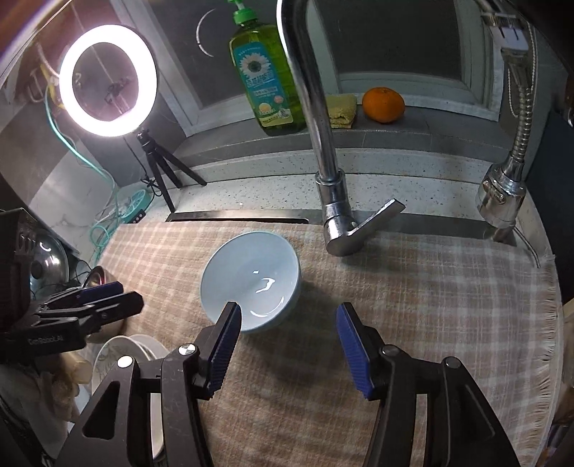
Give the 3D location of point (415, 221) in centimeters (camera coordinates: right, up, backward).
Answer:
(18.7, 4.2, -28.4)

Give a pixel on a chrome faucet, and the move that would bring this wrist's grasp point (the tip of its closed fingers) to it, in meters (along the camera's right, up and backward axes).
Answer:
(319, 119), offset (0.028, 0.155, -0.046)

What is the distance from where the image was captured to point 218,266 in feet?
0.786

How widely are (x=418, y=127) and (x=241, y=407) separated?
47.1cm

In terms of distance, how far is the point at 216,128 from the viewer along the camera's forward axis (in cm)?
49.2

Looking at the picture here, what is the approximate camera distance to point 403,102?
0.875ft

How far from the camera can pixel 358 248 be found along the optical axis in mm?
243

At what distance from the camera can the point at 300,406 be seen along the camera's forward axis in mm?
183

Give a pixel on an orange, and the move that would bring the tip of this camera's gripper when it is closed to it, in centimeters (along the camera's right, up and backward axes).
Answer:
(383, 104), offset (14.8, 26.3, -14.0)

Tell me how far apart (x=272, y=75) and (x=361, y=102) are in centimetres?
16.4

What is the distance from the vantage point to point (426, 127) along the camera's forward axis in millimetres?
279

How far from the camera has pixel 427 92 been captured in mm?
296

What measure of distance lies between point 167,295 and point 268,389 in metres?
0.213

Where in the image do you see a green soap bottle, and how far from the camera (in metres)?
(266, 72), 0.255 metres

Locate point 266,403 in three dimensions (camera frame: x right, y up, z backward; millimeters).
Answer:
(-23, -163, -193)

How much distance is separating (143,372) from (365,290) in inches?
8.56

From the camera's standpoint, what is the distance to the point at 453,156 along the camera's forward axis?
27.5 cm

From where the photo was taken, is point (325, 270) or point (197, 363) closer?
point (197, 363)

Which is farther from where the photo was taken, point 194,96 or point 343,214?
point 194,96

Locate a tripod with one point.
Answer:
(107, 75)

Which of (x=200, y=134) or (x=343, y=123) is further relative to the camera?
(x=200, y=134)

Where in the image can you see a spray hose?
(502, 194)
